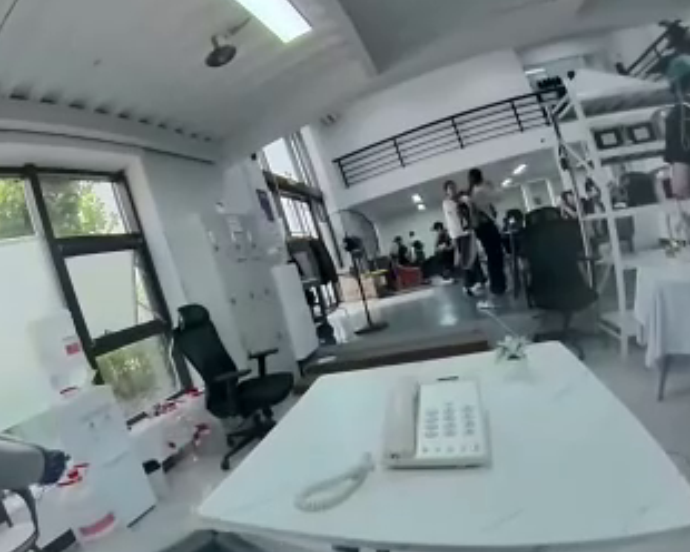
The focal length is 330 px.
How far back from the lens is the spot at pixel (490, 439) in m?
About 0.53 m
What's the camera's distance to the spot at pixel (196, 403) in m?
About 2.25 m
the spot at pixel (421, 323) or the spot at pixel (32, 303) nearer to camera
The spot at pixel (32, 303)
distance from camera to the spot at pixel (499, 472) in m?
About 0.43 m
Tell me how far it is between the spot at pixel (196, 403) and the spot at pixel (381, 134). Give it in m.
About 5.33 m
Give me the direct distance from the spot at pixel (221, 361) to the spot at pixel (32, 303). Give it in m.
About 1.46 m
